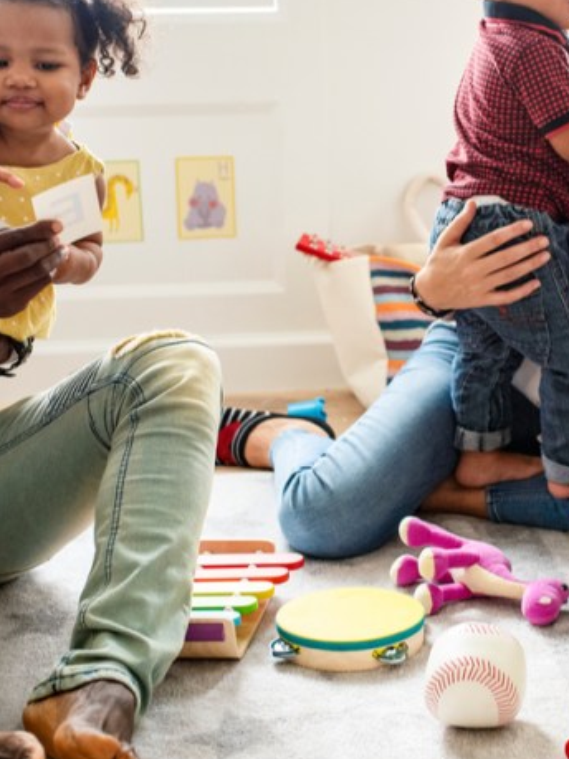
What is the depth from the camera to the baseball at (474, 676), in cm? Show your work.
Opposite edges: (474, 621), (474, 729)
Real size across the line of sight ≈ 11.4 cm
Size in pixels = 729 − 621 = 108 px
Focal length ≈ 1380 px
Depth = focal length × real size / size in pixels = 1380 × 11.4 / 108 = 145.7 cm
